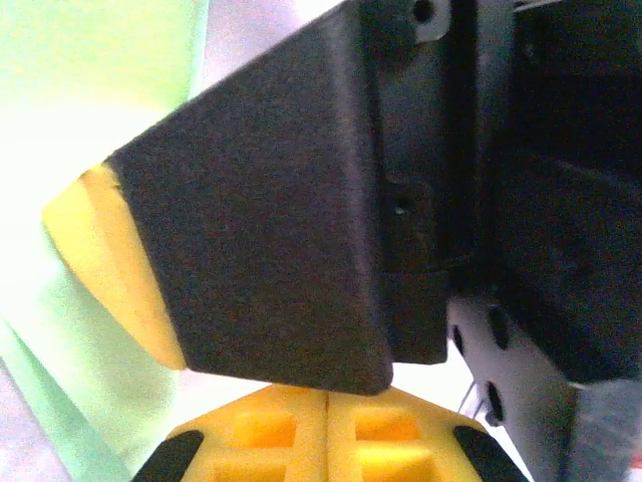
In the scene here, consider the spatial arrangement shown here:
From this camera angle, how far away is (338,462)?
0.06m

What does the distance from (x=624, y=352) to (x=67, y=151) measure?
9.9cm

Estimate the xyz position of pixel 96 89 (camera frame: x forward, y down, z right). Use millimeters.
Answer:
(84, -32, -48)

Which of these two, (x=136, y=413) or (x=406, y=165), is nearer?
(x=406, y=165)

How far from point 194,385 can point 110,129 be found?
7.2cm

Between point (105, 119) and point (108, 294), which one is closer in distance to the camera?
point (108, 294)

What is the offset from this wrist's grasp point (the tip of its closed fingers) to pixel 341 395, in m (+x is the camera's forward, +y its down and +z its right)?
(-0.018, -0.005, 0.002)

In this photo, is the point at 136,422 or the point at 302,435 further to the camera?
the point at 136,422

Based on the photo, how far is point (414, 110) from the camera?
5.4cm

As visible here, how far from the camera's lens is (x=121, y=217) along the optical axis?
0.174 ft

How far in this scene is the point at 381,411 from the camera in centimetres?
7.1

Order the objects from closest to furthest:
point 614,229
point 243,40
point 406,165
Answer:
point 614,229 < point 406,165 < point 243,40

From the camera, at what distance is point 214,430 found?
0.07 meters

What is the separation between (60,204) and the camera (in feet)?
0.21

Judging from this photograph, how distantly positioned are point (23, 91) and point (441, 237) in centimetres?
8.3

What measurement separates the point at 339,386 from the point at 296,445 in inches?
0.43

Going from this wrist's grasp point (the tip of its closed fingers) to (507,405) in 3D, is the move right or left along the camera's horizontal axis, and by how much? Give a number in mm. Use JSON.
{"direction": "right", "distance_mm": 26}

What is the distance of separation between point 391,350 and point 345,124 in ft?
0.13

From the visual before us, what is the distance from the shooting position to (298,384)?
64 mm

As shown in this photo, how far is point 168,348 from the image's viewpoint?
0.06 m

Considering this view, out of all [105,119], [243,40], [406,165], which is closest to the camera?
[406,165]

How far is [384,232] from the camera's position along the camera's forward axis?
0.197ft

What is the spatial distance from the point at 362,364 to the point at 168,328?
30mm

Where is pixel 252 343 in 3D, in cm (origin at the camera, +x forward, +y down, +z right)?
(6.1, 1.6, -1.1)

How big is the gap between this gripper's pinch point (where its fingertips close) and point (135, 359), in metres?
0.05

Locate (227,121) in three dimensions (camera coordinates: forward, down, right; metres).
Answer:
(0.048, -0.014, -0.011)
